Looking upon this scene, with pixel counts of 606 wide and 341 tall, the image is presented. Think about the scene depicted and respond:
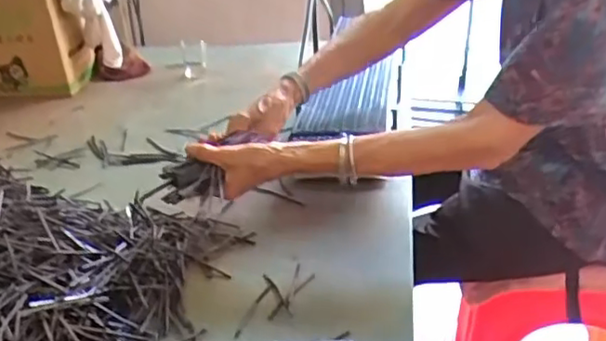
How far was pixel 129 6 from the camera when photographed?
2275 millimetres

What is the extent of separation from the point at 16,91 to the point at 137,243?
34.97 inches

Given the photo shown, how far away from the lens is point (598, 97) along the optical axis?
738 millimetres

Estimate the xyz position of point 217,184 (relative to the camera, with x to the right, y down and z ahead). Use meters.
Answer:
(-0.105, 0.018, 0.785)

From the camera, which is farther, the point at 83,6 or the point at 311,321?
the point at 83,6

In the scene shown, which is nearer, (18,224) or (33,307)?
(33,307)

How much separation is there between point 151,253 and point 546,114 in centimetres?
49.3

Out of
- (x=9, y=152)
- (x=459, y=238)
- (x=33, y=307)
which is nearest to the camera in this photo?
(x=33, y=307)

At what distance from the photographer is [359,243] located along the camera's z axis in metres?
0.890

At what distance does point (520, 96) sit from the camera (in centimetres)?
72.5

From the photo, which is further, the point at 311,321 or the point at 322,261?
the point at 322,261

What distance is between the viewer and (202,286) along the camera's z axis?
770 mm

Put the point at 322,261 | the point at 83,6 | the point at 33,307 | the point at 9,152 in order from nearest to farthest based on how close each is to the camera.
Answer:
1. the point at 33,307
2. the point at 322,261
3. the point at 9,152
4. the point at 83,6

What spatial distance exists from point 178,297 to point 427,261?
1.318 ft

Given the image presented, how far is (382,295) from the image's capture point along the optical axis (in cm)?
76.6

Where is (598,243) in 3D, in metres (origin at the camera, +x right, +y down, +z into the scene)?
(0.432, 0.109, 0.940)

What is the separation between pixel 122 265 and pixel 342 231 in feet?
1.029

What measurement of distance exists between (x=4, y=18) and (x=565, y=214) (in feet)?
3.908

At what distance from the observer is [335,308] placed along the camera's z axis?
73.1 cm

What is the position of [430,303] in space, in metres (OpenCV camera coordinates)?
(0.297, 0.310, 1.472)

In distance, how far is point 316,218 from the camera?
0.921m

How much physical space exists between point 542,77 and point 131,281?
519 mm

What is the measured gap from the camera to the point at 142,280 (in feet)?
2.501
